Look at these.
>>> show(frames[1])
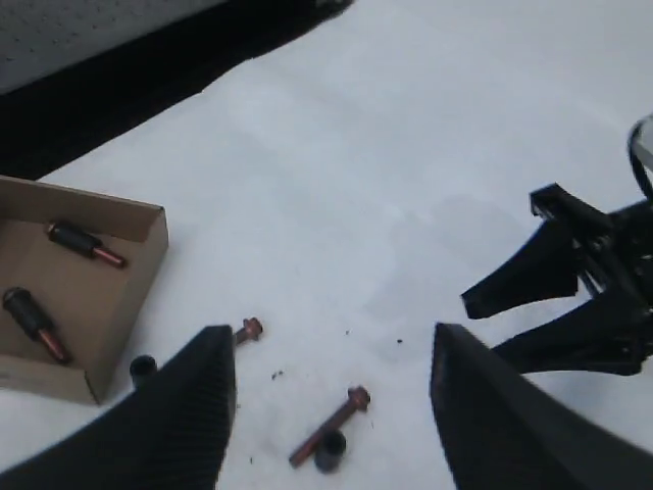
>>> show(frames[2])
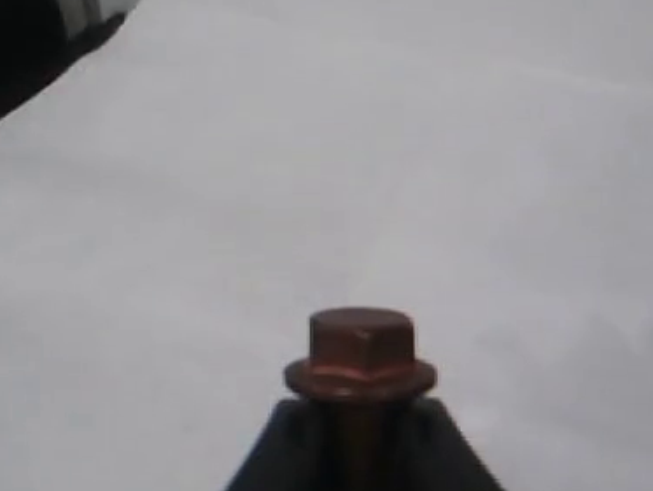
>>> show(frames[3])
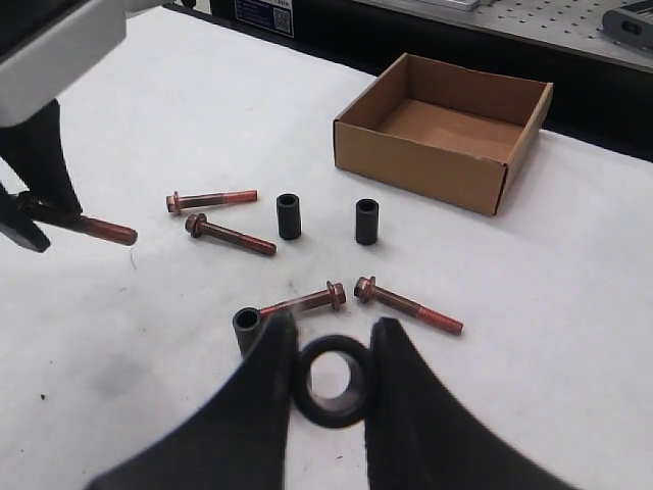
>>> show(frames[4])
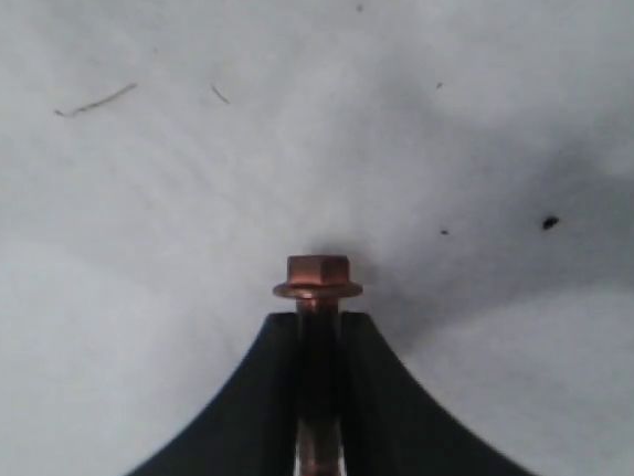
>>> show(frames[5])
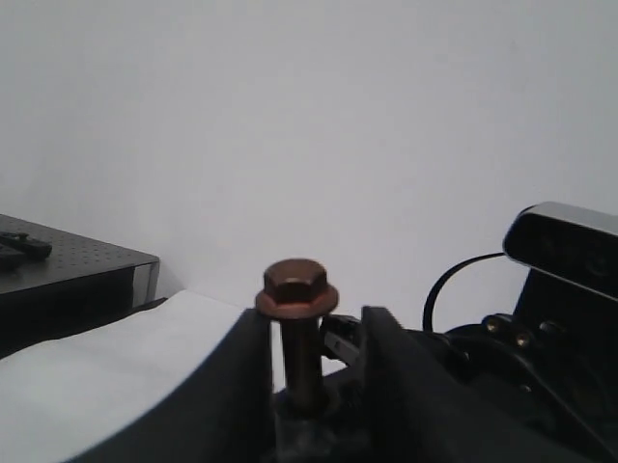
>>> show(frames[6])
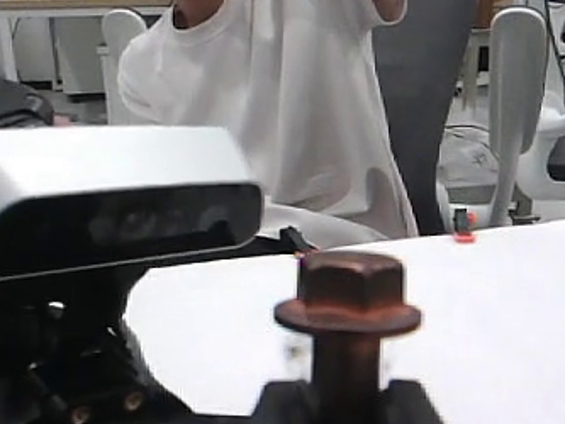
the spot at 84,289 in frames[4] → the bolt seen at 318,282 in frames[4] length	3 in.
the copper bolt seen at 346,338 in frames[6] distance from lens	4 in.
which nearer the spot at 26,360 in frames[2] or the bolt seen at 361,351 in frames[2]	The bolt seen at 361,351 in frames[2].
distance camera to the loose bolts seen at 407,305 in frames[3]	13 in.
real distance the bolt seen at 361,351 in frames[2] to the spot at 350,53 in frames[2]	25 in.
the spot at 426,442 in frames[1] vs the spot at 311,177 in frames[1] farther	The spot at 311,177 in frames[1].
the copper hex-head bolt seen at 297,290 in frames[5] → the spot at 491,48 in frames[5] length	26 in.
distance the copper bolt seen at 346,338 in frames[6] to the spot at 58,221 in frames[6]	3 in.
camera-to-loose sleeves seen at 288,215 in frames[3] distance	14 in.
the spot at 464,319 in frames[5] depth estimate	27 in.
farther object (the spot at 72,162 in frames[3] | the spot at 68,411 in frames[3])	The spot at 72,162 in frames[3].
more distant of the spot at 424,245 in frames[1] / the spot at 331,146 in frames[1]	The spot at 331,146 in frames[1].
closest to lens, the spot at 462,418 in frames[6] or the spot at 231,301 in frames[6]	The spot at 462,418 in frames[6].
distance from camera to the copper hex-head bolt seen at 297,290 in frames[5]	4 in.
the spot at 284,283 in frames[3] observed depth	14 in.
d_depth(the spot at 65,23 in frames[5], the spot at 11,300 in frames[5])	12 in.
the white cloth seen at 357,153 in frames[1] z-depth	26 in.
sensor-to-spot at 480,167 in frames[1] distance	27 in.
